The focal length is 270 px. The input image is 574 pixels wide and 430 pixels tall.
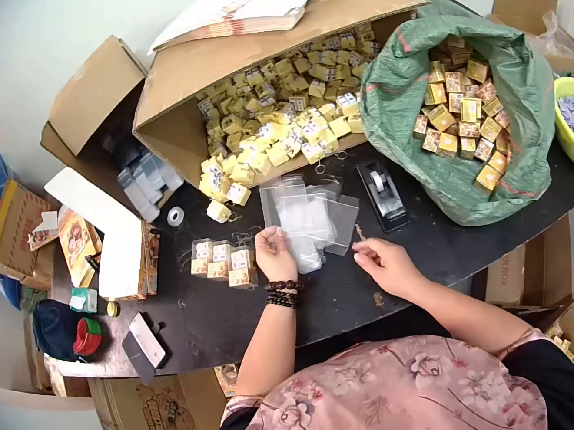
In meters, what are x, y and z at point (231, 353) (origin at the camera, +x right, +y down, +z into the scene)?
(-0.141, 0.324, 0.559)

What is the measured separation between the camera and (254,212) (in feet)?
2.222

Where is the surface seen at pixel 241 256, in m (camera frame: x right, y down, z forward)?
(-0.103, 0.091, 0.581)

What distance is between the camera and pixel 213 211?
0.670 m

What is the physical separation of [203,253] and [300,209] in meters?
0.268

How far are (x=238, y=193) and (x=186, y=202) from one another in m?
0.209

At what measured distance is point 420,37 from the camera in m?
0.344

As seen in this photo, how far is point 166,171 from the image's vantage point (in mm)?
791

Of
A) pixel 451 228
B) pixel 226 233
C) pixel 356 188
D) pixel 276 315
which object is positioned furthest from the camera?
pixel 226 233

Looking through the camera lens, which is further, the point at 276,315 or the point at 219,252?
the point at 219,252

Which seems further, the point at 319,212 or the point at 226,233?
the point at 226,233

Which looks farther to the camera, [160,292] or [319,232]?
[160,292]

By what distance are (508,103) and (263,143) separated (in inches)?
23.25

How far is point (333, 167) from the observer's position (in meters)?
0.637

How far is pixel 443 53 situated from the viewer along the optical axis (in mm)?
509

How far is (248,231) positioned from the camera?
655 mm

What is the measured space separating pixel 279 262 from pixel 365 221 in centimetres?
22.1

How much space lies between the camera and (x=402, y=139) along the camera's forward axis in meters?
0.514

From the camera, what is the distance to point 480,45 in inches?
14.58

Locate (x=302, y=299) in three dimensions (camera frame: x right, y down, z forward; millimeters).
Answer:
(30, 177, 537)

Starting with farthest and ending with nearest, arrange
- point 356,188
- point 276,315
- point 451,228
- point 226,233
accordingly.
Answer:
point 226,233 → point 356,188 → point 451,228 → point 276,315

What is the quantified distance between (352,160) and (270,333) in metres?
0.440

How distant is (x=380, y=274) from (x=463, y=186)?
0.318 metres
